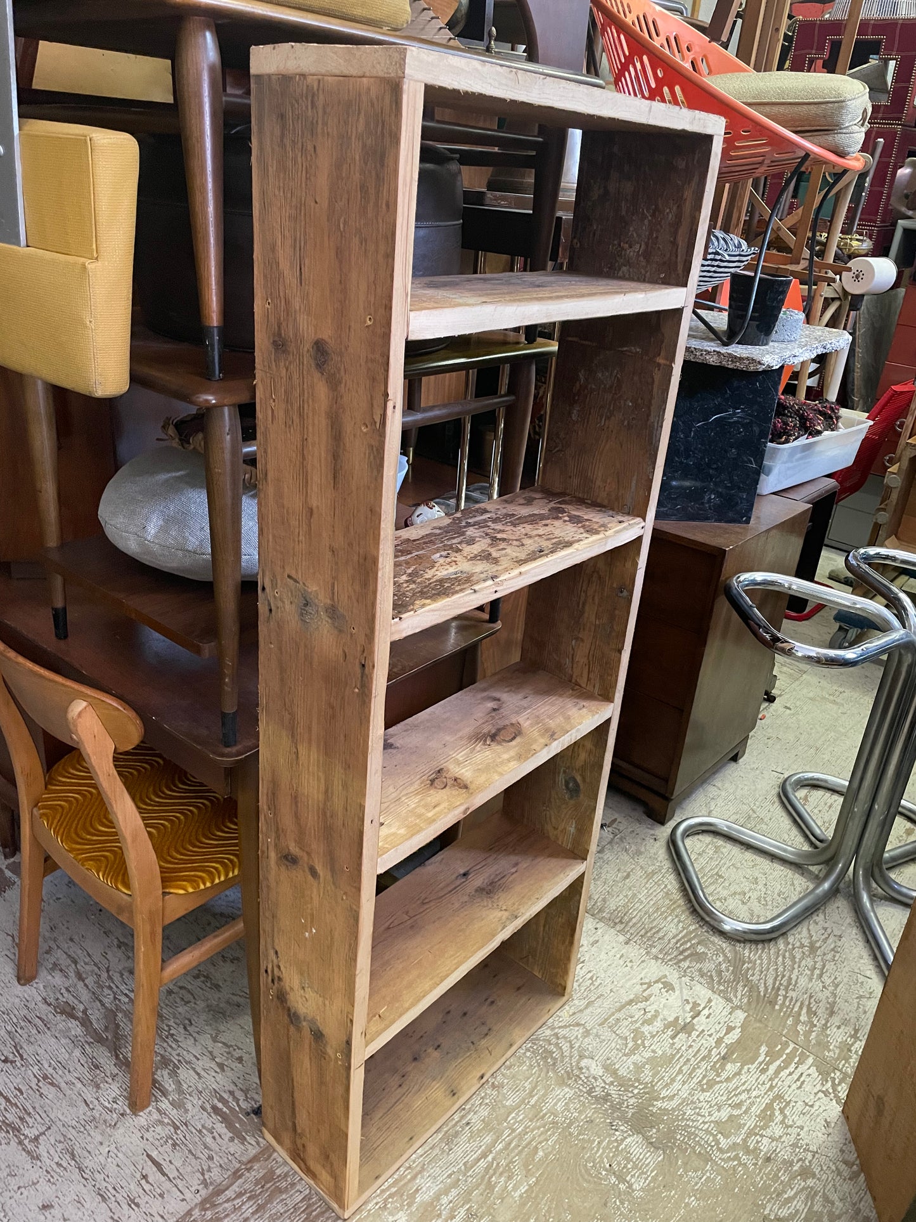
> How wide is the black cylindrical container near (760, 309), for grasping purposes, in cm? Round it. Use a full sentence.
A grasp on the black cylindrical container near (760, 309) requires a jaw opening of about 12 centimetres.
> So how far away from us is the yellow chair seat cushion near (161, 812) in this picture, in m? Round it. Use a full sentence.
Seen from the camera, the yellow chair seat cushion near (161, 812) lies at a depth of 2.54 metres.
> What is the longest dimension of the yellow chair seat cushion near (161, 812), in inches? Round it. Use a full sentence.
Tip to tip, the yellow chair seat cushion near (161, 812) measures about 16 inches.
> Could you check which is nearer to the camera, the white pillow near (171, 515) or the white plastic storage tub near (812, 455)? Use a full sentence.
In the depth comparison of the white pillow near (171, 515) and the white plastic storage tub near (812, 455), the closer one is the white pillow.
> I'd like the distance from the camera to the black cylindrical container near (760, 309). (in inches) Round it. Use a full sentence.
Looking through the camera, the black cylindrical container near (760, 309) is about 119 inches away.
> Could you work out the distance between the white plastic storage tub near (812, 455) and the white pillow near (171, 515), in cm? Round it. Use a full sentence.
distance from the white plastic storage tub near (812, 455) to the white pillow near (171, 515) is roughly 189 centimetres
